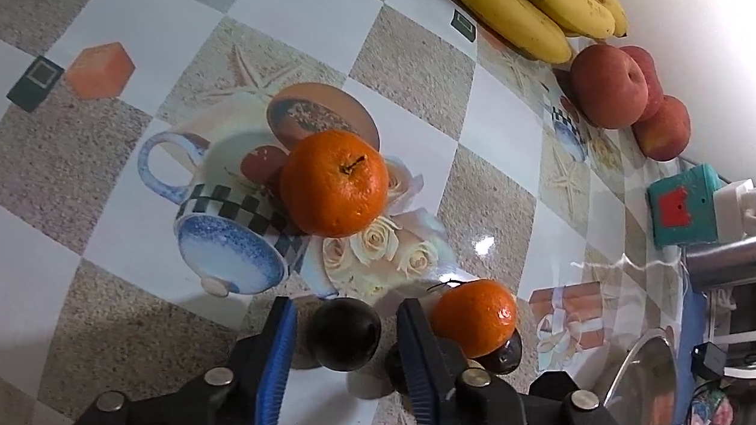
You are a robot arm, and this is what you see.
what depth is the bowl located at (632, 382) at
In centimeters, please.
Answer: The camera is 23.2 centimeters from the bowl located at (632, 382).
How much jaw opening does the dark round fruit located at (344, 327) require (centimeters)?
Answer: Something like 2.6 centimeters.
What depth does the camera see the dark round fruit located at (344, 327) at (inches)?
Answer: 4.8 inches from the camera.
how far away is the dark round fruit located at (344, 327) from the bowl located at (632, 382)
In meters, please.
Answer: My estimate is 0.309 meters.
